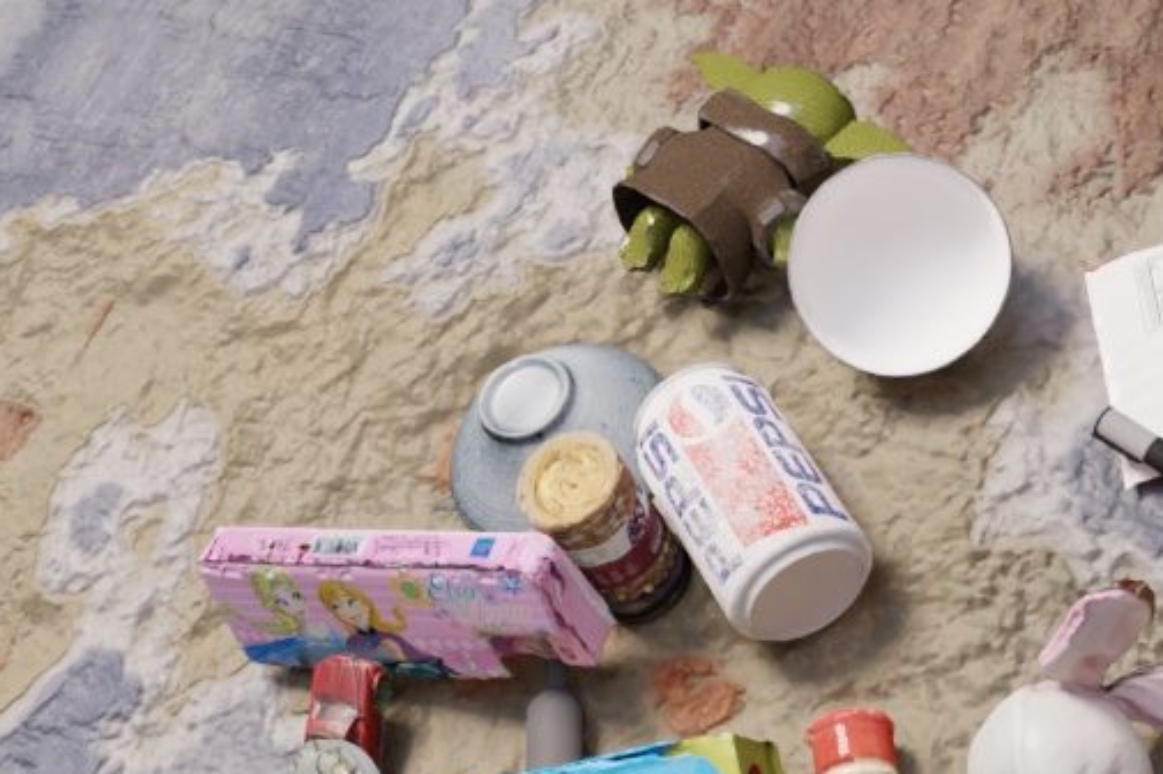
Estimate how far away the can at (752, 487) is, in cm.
106.3
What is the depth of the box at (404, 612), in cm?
109.2
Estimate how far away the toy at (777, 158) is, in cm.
117.0
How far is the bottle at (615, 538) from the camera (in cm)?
106.9
